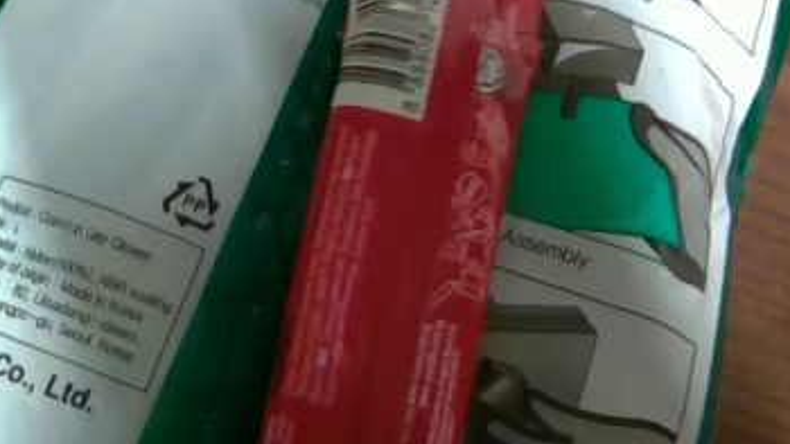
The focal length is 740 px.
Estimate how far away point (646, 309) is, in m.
0.113
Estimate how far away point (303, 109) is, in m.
0.115
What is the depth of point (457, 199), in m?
0.105
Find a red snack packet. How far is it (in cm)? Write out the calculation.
Location: (439, 48)
Opposite edges: (292, 291), (480, 328)
Size in the image = sqrt((480 - 292)^2 + (328 - 291)^2) = 192 px
Real size: about 2.7 cm
Depth = focal length * real size / size in the image = 740 * 2.7 / 192 = 10.4 cm
